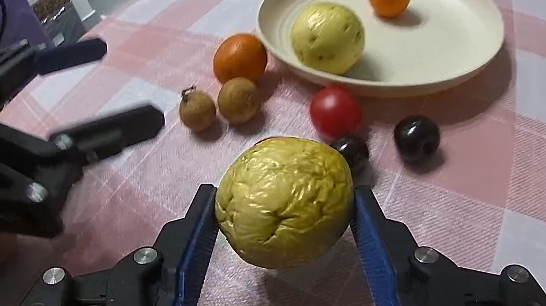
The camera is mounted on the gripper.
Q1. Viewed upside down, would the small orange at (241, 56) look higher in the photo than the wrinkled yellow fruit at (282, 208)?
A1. No.

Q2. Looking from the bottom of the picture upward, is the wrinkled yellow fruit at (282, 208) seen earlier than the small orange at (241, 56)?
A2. Yes.

